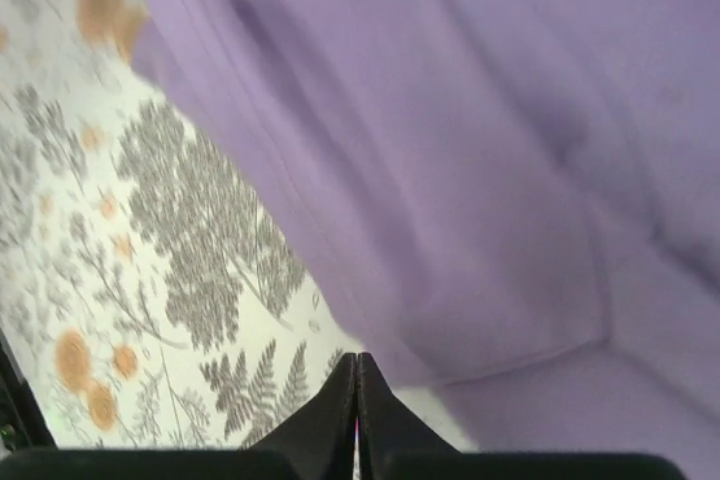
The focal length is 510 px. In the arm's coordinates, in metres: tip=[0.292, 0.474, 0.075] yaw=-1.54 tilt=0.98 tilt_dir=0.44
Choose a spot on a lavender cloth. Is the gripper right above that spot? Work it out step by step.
Lavender cloth: at (518, 178)
Spot straight below the gripper: (422, 351)
Error right in the image ≈ 0.035 m
Error up in the image ≈ 0.060 m
Image right, in the arm's axes = (cos(yaw), sin(yaw)) = (cos(-1.54), sin(-1.54)) = (0.031, -1.000)
Image up, in the arm's axes = (-sin(yaw), cos(yaw)) = (1.000, 0.031)
Move = error right · image right + error up · image up = 0.035 · (0.031, -1.000) + 0.060 · (1.000, 0.031) = (0.061, -0.033) m
New position = tip + move = (0.292, 0.474) + (0.061, -0.033) = (0.353, 0.441) m
Distance to move = √(0.061² + (-0.033)²) = 0.069 m
Lined up (within 0.02 m)? 0.069 ≥ 0.02, so no
